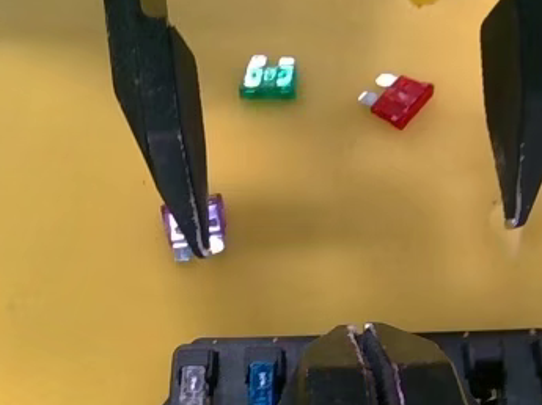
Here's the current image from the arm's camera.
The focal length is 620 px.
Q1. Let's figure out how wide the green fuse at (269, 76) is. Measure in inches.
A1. 0.7

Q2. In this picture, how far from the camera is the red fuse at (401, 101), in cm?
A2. 19.6

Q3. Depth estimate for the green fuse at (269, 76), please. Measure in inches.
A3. 8.0

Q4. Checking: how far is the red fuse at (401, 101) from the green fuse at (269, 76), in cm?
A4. 4.4

